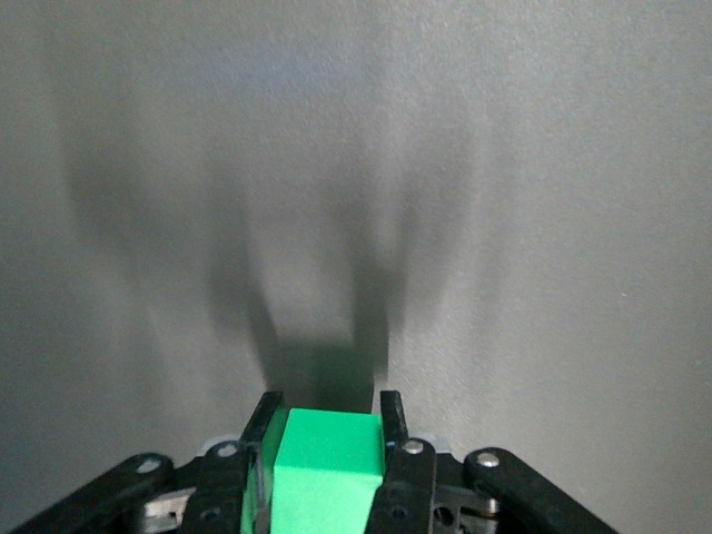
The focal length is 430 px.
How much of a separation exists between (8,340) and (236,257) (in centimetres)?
9.9

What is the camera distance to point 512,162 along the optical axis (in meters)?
0.148

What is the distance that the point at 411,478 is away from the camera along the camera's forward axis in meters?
0.100

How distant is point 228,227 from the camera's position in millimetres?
156

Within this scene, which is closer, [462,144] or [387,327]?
[462,144]

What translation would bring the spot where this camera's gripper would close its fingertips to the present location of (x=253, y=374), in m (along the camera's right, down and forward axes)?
(-0.032, -0.021, 0.009)

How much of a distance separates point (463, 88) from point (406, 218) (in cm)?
4.7

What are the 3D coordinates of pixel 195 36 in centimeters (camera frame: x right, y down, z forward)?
(-5.2, -7.5, 13.6)

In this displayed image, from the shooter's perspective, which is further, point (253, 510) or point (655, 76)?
point (655, 76)

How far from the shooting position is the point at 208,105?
0.469 ft

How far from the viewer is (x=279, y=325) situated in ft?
0.547

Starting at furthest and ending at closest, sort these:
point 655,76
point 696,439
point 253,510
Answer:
point 696,439 > point 655,76 > point 253,510

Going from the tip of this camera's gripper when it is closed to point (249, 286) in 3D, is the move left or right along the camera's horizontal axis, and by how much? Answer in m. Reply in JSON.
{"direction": "left", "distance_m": 0.031}

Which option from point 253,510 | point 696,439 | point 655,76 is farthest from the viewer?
point 696,439

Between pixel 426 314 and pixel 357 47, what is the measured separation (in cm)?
9.6

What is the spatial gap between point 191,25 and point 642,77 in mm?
146

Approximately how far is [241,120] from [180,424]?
0.125 metres

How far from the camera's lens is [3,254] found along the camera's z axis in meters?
0.158

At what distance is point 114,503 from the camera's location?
9.6cm

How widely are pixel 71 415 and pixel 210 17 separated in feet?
0.541

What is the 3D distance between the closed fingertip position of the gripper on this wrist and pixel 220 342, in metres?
0.056

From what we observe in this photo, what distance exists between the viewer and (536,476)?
103 millimetres

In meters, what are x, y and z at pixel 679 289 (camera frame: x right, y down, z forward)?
(0.120, 0.007, 0.160)

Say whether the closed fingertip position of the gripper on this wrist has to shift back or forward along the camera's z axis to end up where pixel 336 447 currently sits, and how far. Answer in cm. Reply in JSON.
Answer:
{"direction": "back", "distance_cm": 3.1}

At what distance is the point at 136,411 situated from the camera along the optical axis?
0.178 meters

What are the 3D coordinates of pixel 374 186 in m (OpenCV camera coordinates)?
(0.005, -0.030, 0.151)
